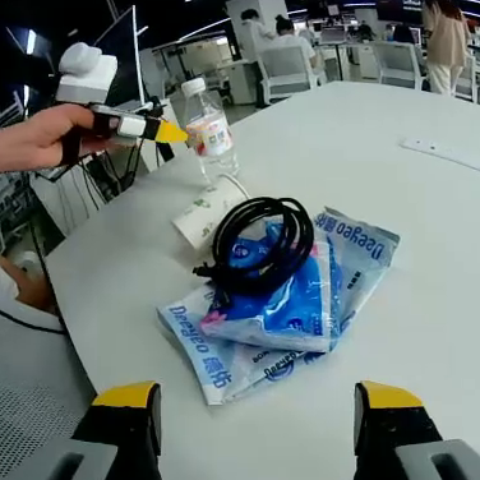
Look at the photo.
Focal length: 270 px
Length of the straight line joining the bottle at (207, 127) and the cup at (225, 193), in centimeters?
12.7 centimeters
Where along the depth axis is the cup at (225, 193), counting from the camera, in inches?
11.1 inches
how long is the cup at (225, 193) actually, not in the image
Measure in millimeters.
82 millimeters
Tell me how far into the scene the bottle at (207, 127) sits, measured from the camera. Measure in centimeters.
33.3 centimeters
